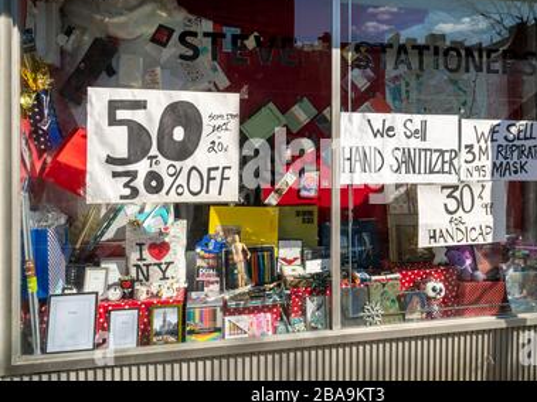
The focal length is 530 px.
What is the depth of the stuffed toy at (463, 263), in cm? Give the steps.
Edges: (448, 248), (483, 278)
Actual size ~ 34.9 cm
Size in pixels = sqrt((483 - 448)**2 + (278 - 248)**2) = 46 px
Depth = focal length * actual size / size in pixels = 530 * 34.9 / 46 = 402.1 cm
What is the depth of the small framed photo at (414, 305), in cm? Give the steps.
Edges: (415, 290), (415, 319)
Actual size ~ 20.7 cm
Size in pixels = 319 - 290 = 29 px
Depth = focal length * actual size / size in pixels = 530 * 20.7 / 29 = 378.3 cm
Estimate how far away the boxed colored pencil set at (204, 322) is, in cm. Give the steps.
Edges: (204, 302), (204, 341)
Actual size ~ 25.0 cm
Size in pixels = 341 - 302 = 39 px
Depth = focal length * actual size / size in pixels = 530 * 25.0 / 39 = 339.7 cm
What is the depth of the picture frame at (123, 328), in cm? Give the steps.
Edges: (123, 309), (123, 348)
Actual size ~ 24.6 cm
Size in pixels = 348 - 309 = 39 px
Depth = focal length * actual size / size in pixels = 530 * 24.6 / 39 = 334.3 cm
